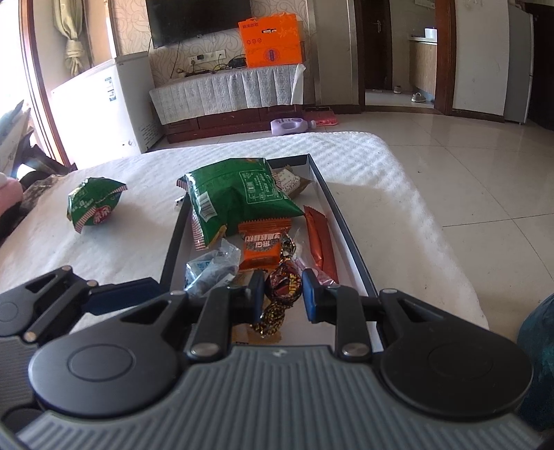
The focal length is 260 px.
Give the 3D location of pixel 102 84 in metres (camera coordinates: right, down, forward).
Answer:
(-1.406, -1.013, 1.453)

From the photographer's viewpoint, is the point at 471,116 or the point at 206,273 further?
the point at 471,116

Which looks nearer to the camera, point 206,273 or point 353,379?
point 353,379

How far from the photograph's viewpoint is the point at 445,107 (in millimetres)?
2070

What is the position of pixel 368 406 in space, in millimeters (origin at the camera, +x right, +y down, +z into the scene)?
(18, 41, 40)

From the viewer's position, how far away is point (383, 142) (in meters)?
0.477

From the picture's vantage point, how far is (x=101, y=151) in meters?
1.839

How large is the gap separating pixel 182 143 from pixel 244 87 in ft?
2.346

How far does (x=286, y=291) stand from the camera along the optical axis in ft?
0.411

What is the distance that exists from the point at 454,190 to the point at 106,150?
8.468 ft

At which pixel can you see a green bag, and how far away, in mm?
[93,204], 322 mm

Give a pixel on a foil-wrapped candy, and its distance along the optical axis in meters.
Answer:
(283, 284), 0.127 meters

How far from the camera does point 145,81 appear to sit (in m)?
1.807

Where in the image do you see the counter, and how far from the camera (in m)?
(381, 180), 0.366 m

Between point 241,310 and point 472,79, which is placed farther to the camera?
point 472,79

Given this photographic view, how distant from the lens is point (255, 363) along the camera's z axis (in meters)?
0.054

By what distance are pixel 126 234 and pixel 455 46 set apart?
2.844 m

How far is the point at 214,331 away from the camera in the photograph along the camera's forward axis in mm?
64

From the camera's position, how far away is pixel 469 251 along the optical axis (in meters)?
0.784

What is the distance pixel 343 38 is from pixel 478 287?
2074 mm

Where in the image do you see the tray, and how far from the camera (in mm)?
(348, 239), 230 mm
